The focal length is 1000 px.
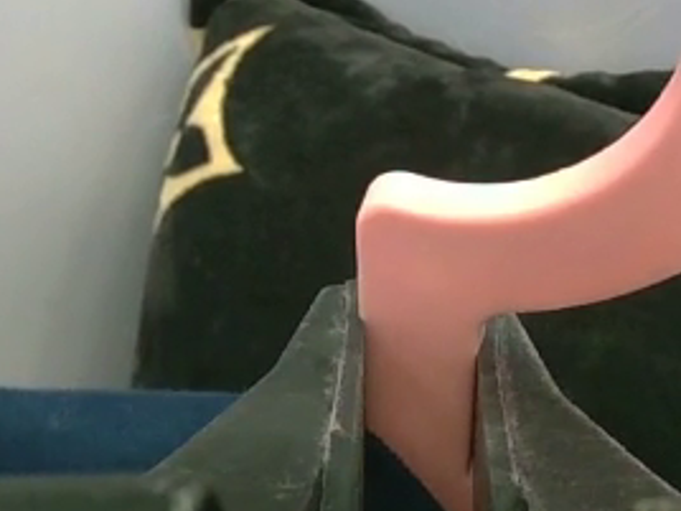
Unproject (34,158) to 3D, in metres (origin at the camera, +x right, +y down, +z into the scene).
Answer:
(-0.185, -0.059, 0.621)

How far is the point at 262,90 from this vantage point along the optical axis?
1.852ft

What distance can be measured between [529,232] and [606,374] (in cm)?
31.7

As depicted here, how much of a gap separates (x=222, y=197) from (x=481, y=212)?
44.2cm

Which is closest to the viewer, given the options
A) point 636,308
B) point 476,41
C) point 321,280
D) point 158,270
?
point 636,308

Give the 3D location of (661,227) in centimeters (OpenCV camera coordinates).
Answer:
(3.4, -0.3, 10.4)

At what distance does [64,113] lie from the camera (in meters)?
0.63

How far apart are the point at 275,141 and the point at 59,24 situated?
16.7 centimetres

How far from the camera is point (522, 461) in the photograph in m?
0.09

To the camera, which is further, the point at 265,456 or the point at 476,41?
the point at 476,41

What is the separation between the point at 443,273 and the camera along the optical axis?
0.12m

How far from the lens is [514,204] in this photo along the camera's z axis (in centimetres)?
11.0

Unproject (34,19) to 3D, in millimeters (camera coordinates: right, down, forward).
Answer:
(-177, -138, 588)

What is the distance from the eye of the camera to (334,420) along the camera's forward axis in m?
0.10

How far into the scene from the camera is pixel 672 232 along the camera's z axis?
104mm

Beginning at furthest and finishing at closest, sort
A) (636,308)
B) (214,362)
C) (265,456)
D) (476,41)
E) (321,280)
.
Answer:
1. (476,41)
2. (214,362)
3. (321,280)
4. (636,308)
5. (265,456)

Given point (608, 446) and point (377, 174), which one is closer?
point (608, 446)

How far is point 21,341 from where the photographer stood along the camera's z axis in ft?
2.16

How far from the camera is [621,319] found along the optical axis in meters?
0.41

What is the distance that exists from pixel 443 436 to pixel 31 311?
564 mm

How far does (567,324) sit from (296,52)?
0.25m

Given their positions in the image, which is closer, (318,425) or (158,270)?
(318,425)
